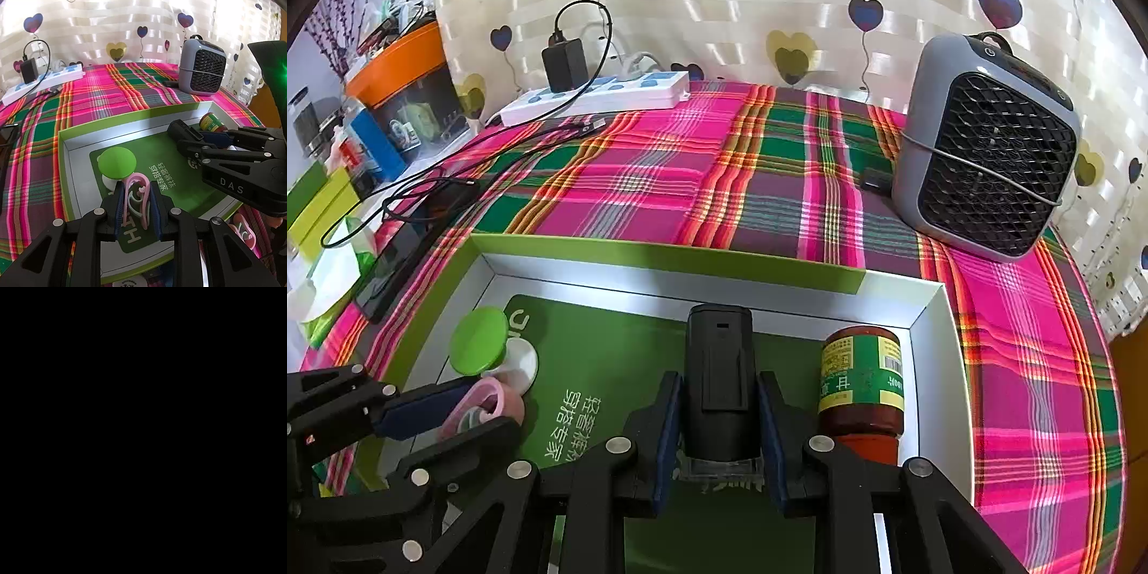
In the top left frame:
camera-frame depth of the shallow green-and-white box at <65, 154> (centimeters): 13.4
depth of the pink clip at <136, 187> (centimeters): 11.8
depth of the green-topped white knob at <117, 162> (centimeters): 11.5
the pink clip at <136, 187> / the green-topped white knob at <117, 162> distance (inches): 1.1
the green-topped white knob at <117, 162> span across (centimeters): 3.3
